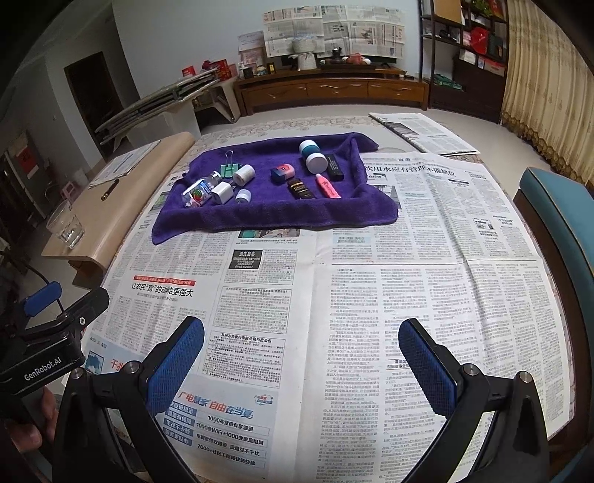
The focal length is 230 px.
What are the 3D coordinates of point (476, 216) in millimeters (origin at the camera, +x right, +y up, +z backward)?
(282, 60, -287)

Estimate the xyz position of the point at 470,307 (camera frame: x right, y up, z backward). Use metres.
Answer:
(0.196, -0.062, -0.208)

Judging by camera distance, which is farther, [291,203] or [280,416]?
[291,203]

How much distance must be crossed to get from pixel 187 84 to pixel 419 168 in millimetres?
1505

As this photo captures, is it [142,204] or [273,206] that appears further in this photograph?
[142,204]

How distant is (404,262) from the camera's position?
0.853 ft

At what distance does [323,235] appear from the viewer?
0.301 metres

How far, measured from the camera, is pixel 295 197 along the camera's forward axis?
0.351 m

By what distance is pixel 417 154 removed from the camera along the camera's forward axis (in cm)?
39.2

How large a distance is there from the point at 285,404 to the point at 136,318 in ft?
0.785

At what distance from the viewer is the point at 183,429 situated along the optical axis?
0.547 ft

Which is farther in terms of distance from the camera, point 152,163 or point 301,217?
point 152,163

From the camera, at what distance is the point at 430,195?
324mm

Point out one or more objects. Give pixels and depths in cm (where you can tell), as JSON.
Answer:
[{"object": "clear bottle", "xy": [199, 192]}, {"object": "white charger cube", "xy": [223, 192], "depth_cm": 35.2}, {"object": "pink highlighter", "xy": [327, 186], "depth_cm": 33.8}, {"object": "teal-and-white jar", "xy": [307, 148], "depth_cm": 38.2}, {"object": "purple towel", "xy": [267, 216], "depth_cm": 30.7}, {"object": "teal chair", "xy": [561, 223]}]

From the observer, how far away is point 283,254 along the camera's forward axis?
29.2 centimetres

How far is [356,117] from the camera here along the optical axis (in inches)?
21.87

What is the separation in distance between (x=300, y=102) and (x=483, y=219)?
208.6cm

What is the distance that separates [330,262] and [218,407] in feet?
0.683
